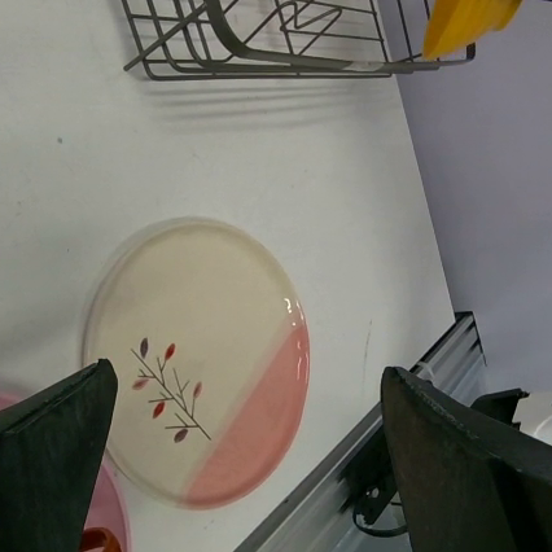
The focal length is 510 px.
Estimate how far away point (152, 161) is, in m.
0.363
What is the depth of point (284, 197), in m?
0.469
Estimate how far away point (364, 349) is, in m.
0.547
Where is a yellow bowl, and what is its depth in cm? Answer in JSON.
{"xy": [459, 22], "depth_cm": 37.4}
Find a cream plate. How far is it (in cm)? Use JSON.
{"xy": [197, 323], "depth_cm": 37.4}
